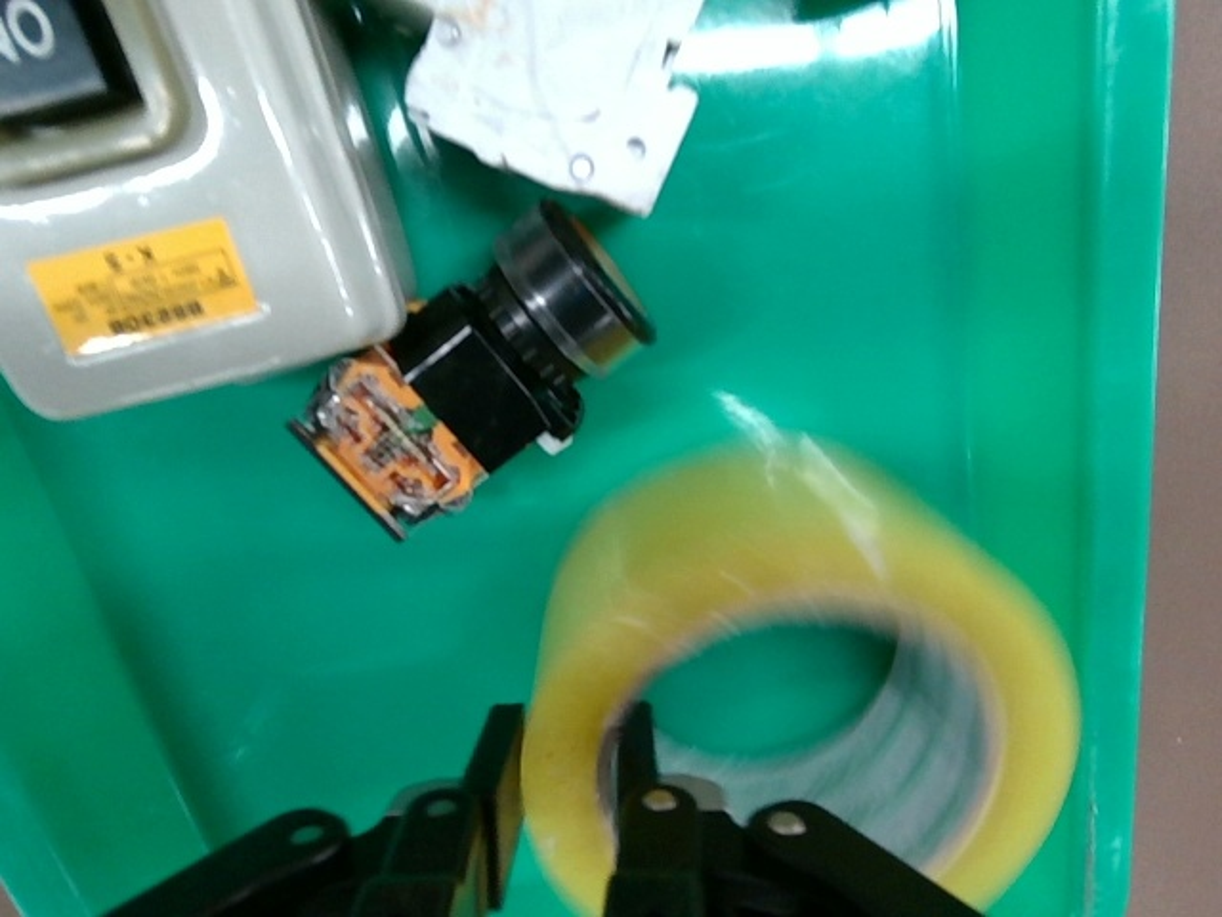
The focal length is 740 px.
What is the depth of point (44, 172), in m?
0.10
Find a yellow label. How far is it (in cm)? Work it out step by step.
Pixel: (146, 285)
Endpoints: (49, 311), (242, 264)
Apparent size = sqrt((242 - 49)^2 + (311 - 264)^2) = 199 px
Physical size: about 2.9 cm
Depth = focal length * physical size / apparent size = 740 * 2.9 / 199 = 10.8 cm
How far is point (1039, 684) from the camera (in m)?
0.14
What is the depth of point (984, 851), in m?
0.15
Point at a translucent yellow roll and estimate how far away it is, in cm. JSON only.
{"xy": [800, 554], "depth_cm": 12.8}
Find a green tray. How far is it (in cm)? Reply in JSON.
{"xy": [191, 631], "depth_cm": 18.0}
